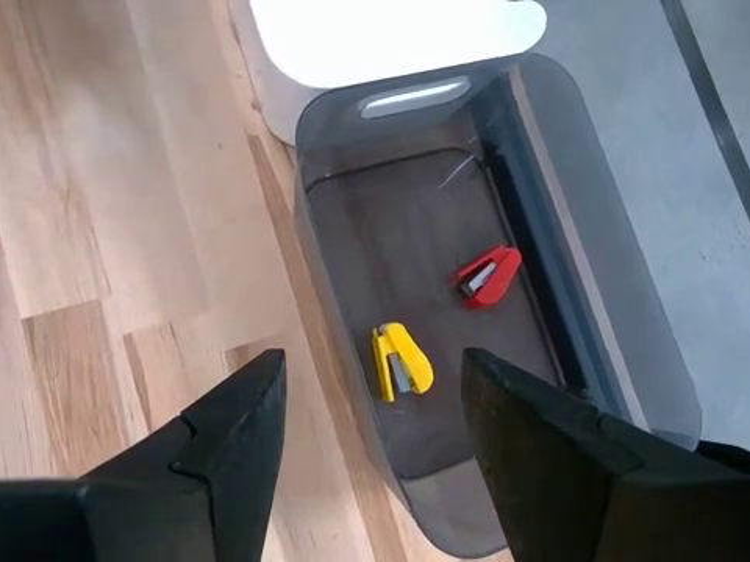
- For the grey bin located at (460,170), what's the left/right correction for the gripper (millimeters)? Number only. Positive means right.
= 66
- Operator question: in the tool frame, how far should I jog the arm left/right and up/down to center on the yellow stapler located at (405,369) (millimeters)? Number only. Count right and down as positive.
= (26, 77)
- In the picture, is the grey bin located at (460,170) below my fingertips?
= no
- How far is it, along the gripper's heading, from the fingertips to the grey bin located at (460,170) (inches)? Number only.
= 8.4
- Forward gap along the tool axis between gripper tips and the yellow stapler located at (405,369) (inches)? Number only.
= 5.2
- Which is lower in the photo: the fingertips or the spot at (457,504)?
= the spot at (457,504)
